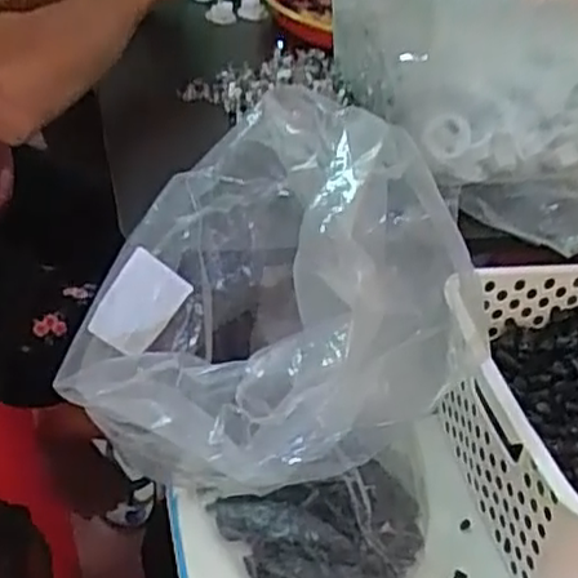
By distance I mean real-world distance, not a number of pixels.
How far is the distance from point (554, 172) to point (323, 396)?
0.366m

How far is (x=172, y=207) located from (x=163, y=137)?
385 millimetres

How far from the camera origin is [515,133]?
26.15 inches

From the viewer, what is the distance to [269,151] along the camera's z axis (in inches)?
21.52

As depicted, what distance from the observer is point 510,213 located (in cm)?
64.1

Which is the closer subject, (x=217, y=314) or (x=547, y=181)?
(x=217, y=314)

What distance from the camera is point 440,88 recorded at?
71.1cm

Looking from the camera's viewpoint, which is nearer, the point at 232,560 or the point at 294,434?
the point at 294,434

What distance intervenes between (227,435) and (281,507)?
7.5 cm

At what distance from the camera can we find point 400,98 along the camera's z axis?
744 millimetres

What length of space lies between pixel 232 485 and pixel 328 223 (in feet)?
0.463

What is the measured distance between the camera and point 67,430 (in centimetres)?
99.9

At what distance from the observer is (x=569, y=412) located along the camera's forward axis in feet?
1.699

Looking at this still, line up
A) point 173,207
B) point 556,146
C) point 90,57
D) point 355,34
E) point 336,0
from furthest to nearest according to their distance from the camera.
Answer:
point 336,0 > point 355,34 > point 556,146 > point 90,57 > point 173,207

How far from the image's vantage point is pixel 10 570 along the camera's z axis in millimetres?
785

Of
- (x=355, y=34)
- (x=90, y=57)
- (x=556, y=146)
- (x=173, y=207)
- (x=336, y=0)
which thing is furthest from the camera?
(x=336, y=0)

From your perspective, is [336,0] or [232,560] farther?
[336,0]

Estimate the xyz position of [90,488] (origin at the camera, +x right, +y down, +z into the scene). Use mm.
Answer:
(-284, 286, 1187)

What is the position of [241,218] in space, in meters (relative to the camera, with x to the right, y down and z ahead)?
(-0.031, -0.047, 0.554)

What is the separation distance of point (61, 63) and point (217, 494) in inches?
13.04

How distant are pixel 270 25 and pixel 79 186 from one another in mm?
306

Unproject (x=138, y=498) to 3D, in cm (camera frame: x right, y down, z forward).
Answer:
(-23.2, 32.3, 127.4)

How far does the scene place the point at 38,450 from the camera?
3.760ft
